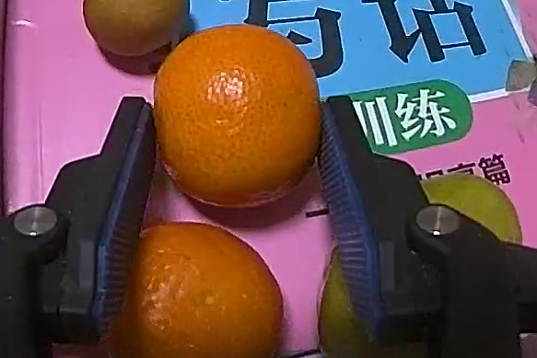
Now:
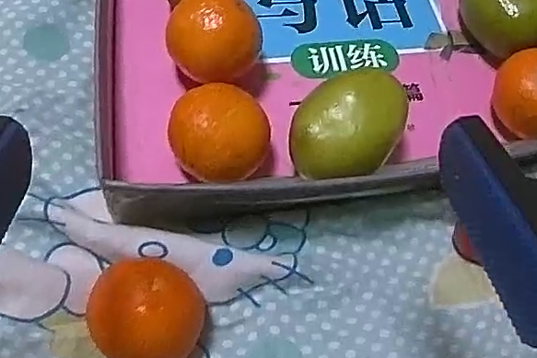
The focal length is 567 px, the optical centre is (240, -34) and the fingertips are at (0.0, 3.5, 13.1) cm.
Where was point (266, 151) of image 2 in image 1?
[277, 327]
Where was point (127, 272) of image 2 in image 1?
out of view
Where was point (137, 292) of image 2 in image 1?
out of view
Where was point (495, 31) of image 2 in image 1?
out of view
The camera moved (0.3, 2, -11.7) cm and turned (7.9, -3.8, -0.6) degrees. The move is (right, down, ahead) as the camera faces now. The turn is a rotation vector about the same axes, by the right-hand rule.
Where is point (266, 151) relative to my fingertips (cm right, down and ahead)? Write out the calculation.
Match in image 1: (277, 327)
Lens distortion: too large to triangulate
Estimated depth: about 20.0 cm
Right of the camera: about 1.0 cm
Down from the camera: about 6.8 cm
Offset = (right, down, depth) - fingertips = (1.0, 6.8, 20.0) - (0.0, 3.5, 13.1) = (1.0, 3.3, 6.9) cm
Between the fingers? no
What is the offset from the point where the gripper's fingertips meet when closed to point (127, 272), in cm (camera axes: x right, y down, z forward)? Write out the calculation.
Match in image 1: out of view, so can't triangulate
Estimated depth: about 15.7 cm
Right of the camera: about -3.6 cm
Down from the camera: about 9.6 cm
Offset = (right, down, depth) - fingertips = (-3.6, 9.6, 15.7) - (0.0, 3.5, 13.1) = (-3.6, 6.1, 2.6) cm
Between the fingers? no
